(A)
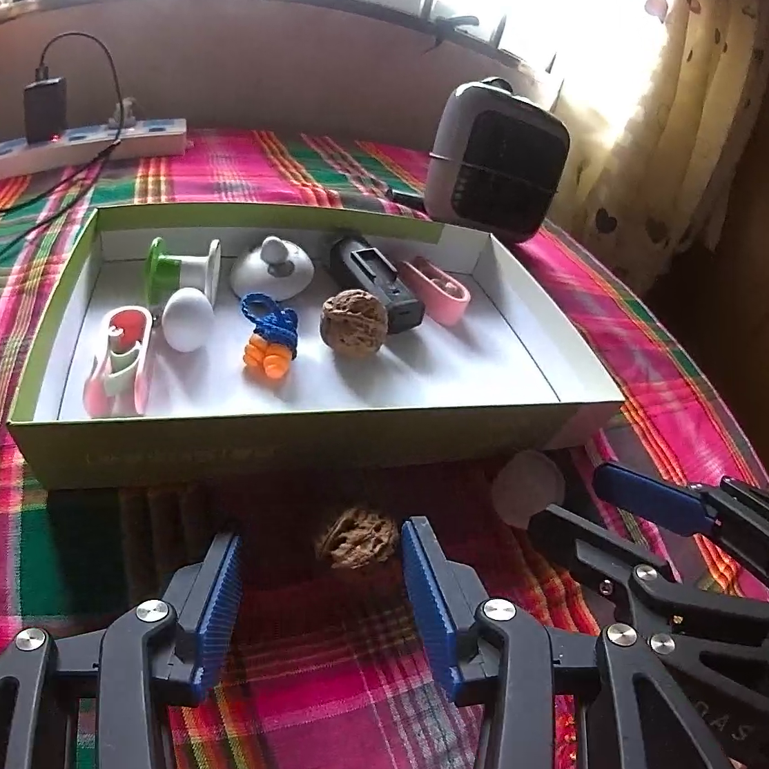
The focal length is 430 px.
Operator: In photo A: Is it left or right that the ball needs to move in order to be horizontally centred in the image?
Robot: left
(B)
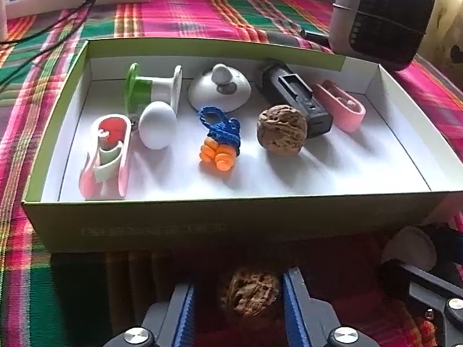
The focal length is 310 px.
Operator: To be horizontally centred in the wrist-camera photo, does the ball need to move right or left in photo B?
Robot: right
